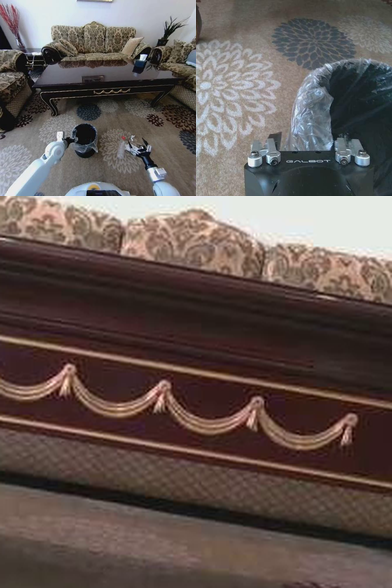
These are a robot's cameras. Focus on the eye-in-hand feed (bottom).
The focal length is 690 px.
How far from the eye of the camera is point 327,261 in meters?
2.61

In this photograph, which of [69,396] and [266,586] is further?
[266,586]

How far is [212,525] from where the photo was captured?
1907 mm

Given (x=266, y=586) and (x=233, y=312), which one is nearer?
(x=233, y=312)

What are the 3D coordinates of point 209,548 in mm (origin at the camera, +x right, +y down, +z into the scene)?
(32, 380, 1639)

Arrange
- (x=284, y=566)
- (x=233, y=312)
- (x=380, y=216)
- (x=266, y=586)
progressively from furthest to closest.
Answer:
(x=380, y=216) > (x=284, y=566) > (x=266, y=586) > (x=233, y=312)

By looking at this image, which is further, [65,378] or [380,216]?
[380,216]

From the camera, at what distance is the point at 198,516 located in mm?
1986

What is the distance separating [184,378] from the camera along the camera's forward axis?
795 mm

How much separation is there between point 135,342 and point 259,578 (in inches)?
32.58

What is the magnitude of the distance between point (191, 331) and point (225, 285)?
0.07m

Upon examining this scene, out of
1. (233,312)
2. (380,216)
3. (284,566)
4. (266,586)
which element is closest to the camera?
(233,312)

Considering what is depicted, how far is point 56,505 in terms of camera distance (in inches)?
70.65

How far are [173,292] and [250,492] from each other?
1.27 meters

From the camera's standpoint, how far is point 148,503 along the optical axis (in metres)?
2.00

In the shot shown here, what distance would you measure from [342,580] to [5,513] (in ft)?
2.64

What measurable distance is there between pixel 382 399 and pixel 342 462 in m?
0.09

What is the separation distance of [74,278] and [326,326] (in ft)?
0.92

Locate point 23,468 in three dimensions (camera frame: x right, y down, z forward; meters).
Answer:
(-0.493, 0.217, 1.922)

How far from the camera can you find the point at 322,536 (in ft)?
6.63

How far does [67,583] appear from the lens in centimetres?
117.8

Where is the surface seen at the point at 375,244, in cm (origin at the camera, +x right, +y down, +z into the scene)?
(71.4, -58.5, 291.0)

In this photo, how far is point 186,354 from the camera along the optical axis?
792mm
